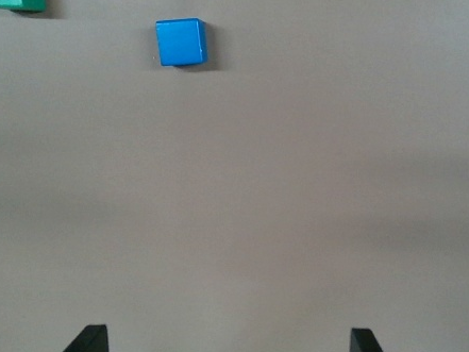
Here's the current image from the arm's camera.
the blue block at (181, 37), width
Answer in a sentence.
It measures about 5.6 centimetres.
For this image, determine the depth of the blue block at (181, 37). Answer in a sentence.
The depth is 47.1 centimetres.
